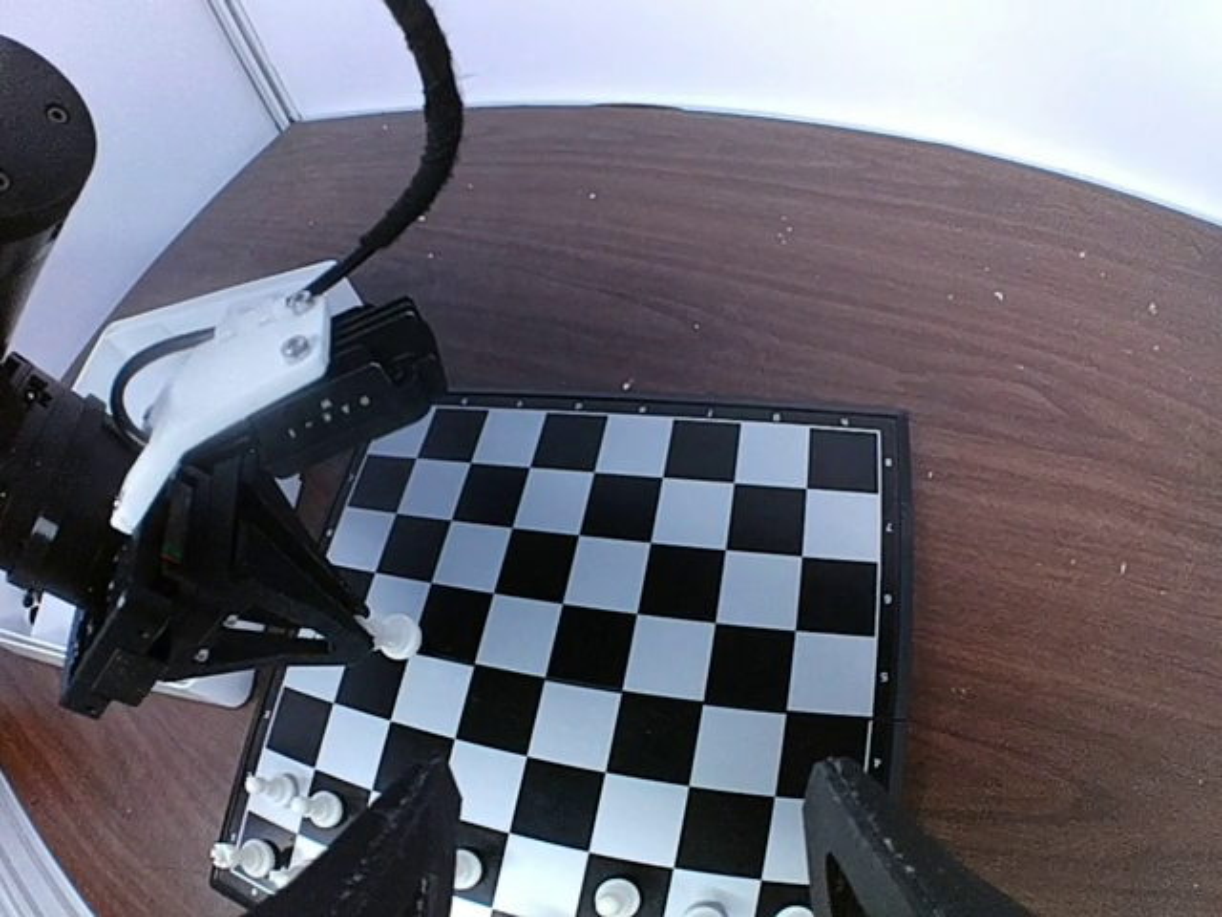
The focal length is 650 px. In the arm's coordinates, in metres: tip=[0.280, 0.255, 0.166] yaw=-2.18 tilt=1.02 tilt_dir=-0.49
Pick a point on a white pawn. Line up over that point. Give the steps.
White pawn: pixel (325, 807)
Where the gripper would land: (706, 822)
Gap right in the picture ≈ -0.156 m
Gap up in the picture ≈ -0.002 m
Picture right, in the arm's axes = (cos(yaw), sin(yaw)) = (cos(-2.18), sin(-2.18)) = (-0.572, -0.820)
Picture up, in the arm's axes = (-sin(yaw), cos(yaw)) = (0.820, -0.572)
Move = gap right × picture right + gap up × picture up = -0.156 × (-0.572, -0.820) + (-0.002) × (0.820, -0.572) = (0.088, 0.129) m
New position = tip + move = (0.280, 0.255) + (0.088, 0.129) = (0.368, 0.384) m
Distance to move = √(0.088² + 0.129²) = 0.156 m
Lined up before the move (within 0.02 m)? 0.156 ≥ 0.02, so no
